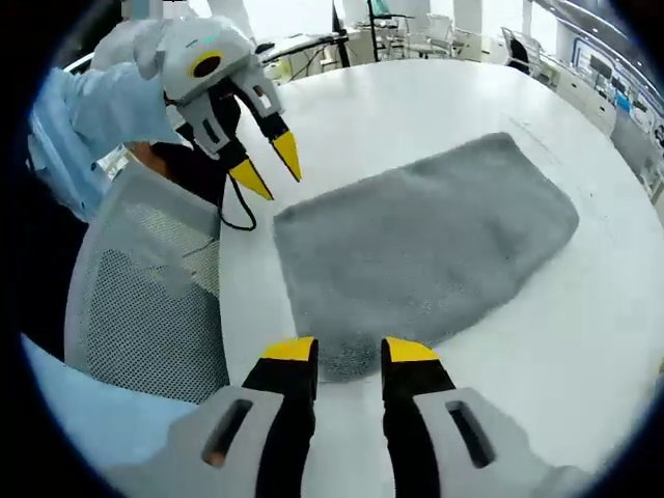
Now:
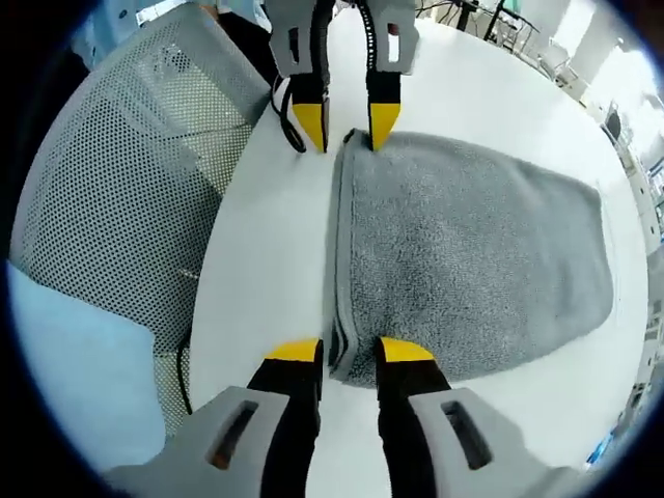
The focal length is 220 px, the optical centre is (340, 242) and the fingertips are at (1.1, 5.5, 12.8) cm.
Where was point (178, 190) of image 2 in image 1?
[185, 301]
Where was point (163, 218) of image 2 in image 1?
[182, 323]
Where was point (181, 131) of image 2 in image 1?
[171, 259]
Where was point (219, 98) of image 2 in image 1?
[187, 227]
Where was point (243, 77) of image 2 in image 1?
[196, 206]
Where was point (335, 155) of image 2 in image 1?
[272, 232]
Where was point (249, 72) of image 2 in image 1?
[198, 200]
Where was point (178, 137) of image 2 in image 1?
[171, 264]
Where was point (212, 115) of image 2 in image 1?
[188, 241]
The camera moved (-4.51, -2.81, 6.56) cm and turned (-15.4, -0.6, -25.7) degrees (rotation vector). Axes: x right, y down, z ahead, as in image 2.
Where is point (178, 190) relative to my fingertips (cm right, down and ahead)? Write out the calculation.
Match in image 1: (185, 301)
Lens distortion: too large to triangulate
Depth ~ 15.7 cm
Right of the camera ~ -14.8 cm
Down from the camera ~ -4.8 cm
From the fingertips = (right, down, depth) - fingertips = (-14.8, -4.8, 15.7) - (1.1, 5.5, 12.8) = (-15.9, -10.3, 2.9) cm
If I closed now, would that point be between the fingertips? no
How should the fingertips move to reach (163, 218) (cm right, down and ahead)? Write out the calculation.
Match in image 1: (182, 323)
Lens distortion: too large to triangulate
Depth ~ 14.4 cm
Right of the camera ~ -15.4 cm
Down from the camera ~ -2.1 cm
From the fingertips = (right, down, depth) - fingertips = (-15.4, -2.1, 14.4) - (1.1, 5.5, 12.8) = (-16.5, -7.6, 1.6) cm
If I closed now, would that point be between the fingertips? no
